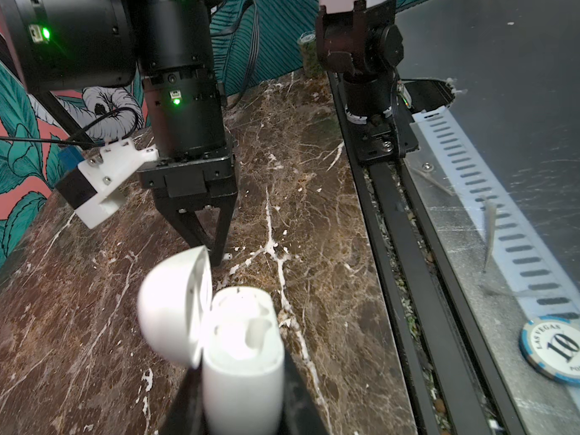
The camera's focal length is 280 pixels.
### Estimate the distance between the camera and the white charging case at (240, 377). Round it.
6 cm

### Can you see whether pixel (267, 48) or pixel (377, 343) is farther from the camera?
pixel (267, 48)

### What distance separates pixel (154, 51) from the camera? Round it.
17 cm

### Does pixel (268, 397) fall at a range of less than 20 cm from the camera? Return a boolean.
true

### Next, the distance between pixel (286, 256) and the white charging case at (240, 377). Round it.
28 cm

